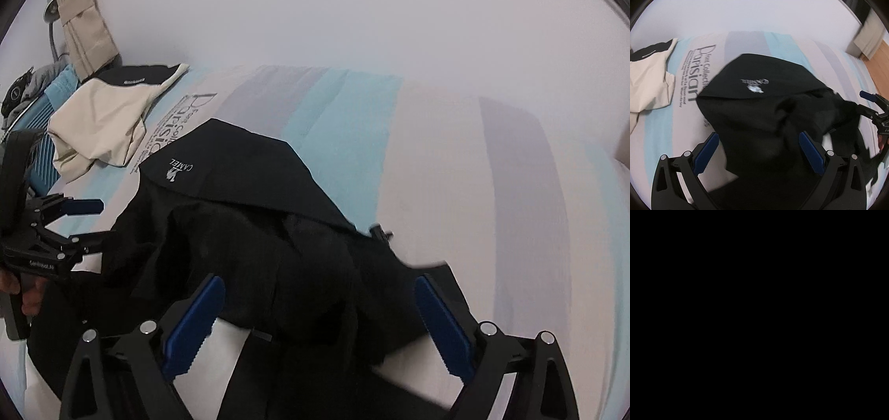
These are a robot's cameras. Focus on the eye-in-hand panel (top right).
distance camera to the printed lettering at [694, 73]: 0.211 metres
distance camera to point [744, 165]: 0.132 metres
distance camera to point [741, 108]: 0.169 metres
